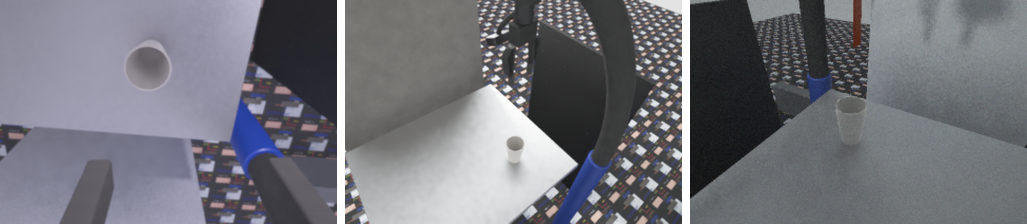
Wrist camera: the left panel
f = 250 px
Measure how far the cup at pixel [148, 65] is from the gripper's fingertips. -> about 36.4 cm
